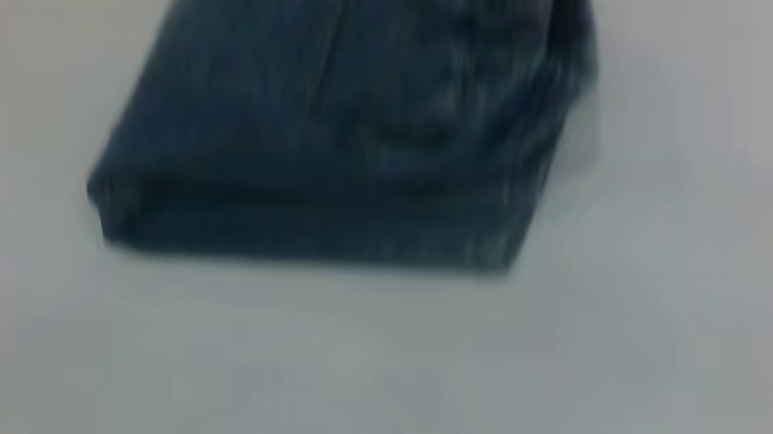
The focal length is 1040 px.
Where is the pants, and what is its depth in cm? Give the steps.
Position in the image: (337, 101)
Endpoints: (138, 82), (577, 108)
Size in pixels = sqrt((577 - 138)^2 + (108 - 82)^2) = 440 px
Real size ≈ 26.4 cm
Distance = focal length * real size / size in pixels = 1040 * 26.4 / 440 = 62.4 cm
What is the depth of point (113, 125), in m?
0.647
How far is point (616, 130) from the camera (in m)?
0.586
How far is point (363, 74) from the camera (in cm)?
60.4
